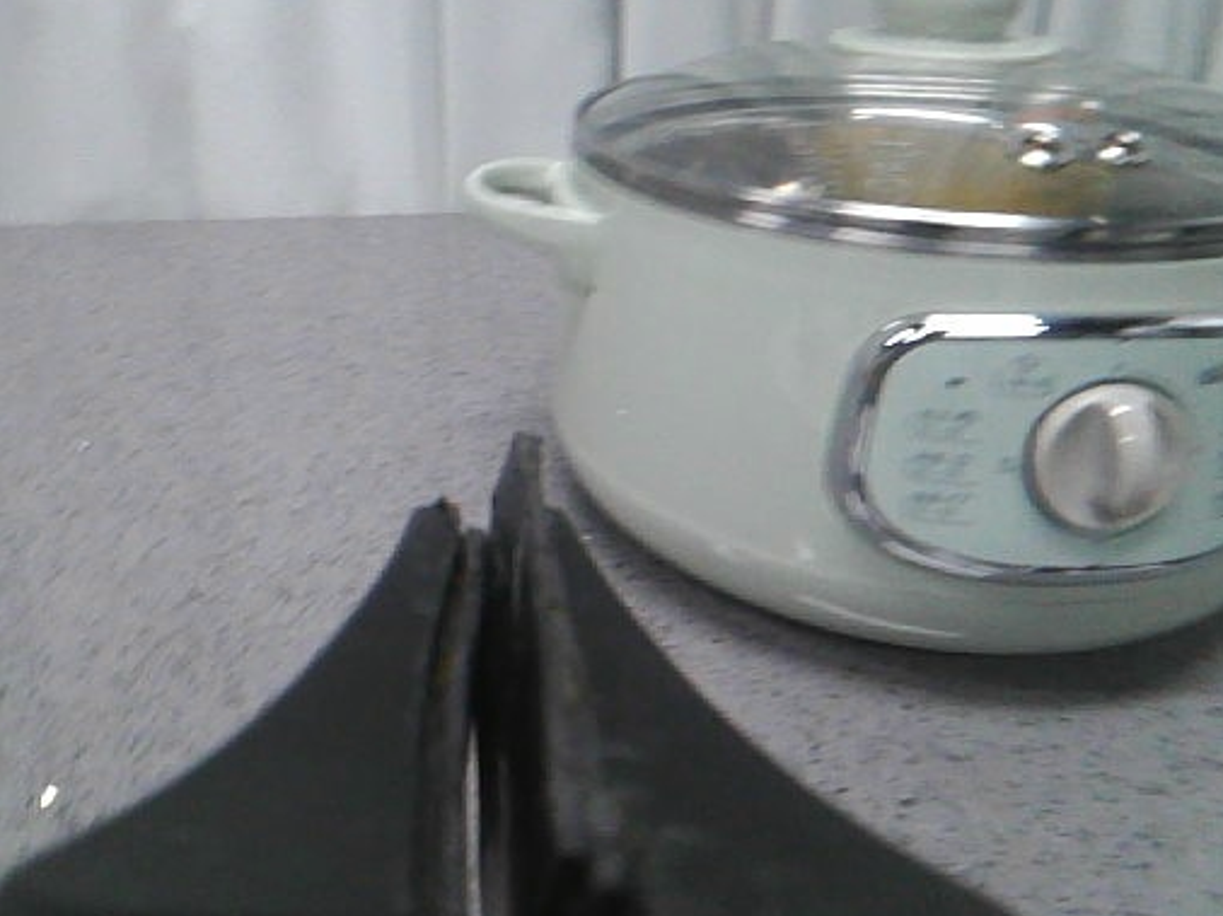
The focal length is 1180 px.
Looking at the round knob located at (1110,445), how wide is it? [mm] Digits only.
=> 41
